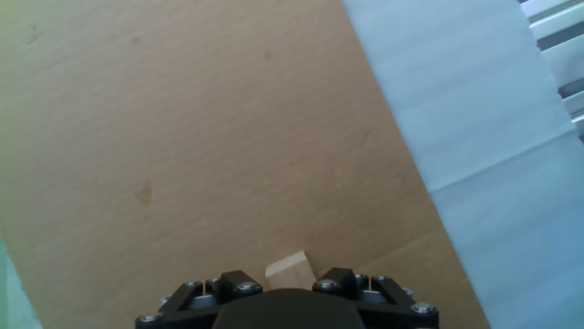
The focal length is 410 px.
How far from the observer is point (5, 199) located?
28.7 cm

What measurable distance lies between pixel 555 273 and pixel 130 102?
335 mm

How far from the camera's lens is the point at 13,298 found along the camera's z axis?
28.5cm

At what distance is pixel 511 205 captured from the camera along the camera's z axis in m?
0.308

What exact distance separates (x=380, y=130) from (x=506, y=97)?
10.0 centimetres

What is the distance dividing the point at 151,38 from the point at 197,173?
0.101 metres

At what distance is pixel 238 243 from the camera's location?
0.292m

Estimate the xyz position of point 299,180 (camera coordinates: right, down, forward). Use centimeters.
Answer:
(0.4, 1.4, 29.6)

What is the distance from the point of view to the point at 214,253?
29.1cm

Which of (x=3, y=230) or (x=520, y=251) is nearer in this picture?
(x=3, y=230)

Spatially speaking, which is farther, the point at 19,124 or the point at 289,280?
the point at 19,124

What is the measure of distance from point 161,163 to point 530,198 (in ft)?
0.893

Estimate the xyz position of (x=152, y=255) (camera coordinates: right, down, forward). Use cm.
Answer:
(-9.9, 6.6, 28.9)

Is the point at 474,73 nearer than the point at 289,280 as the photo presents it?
No

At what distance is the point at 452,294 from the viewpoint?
29.9 centimetres

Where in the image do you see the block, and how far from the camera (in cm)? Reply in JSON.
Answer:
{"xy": [290, 269], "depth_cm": 26.5}

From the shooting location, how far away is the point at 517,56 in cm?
31.3

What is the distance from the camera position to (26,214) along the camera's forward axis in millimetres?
287

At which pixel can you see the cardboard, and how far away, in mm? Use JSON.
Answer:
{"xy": [209, 137], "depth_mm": 294}
